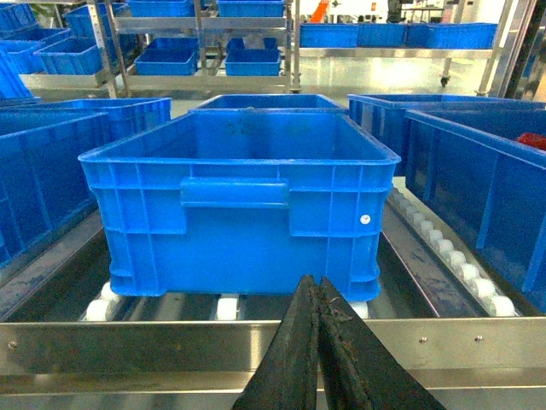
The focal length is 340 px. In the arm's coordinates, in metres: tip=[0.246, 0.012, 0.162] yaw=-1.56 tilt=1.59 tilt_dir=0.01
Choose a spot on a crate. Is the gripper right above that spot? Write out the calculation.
Crate: pixel (246, 196)
Spot straight below the gripper: below the picture
Error right in the picture ≈ -0.042 m
Error up in the picture ≈ 0.210 m
Picture right, in the arm's axes = (cos(yaw), sin(yaw)) = (cos(-1.56), sin(-1.56)) = (0.011, -1.000)
Picture up, in the arm's axes = (-sin(yaw), cos(yaw)) = (1.000, 0.011)
Move = error right × picture right + error up × picture up = -0.042 × (0.011, -1.000) + 0.210 × (1.000, 0.011) = (0.210, 0.044) m
New position = tip + move = (0.246, 0.012) + (0.210, 0.044) = (0.456, 0.056) m
Length of the move = √(0.210² + 0.044²) = 0.215 m
Lined up (within 0.02 m)? 0.215 ≥ 0.02, so no
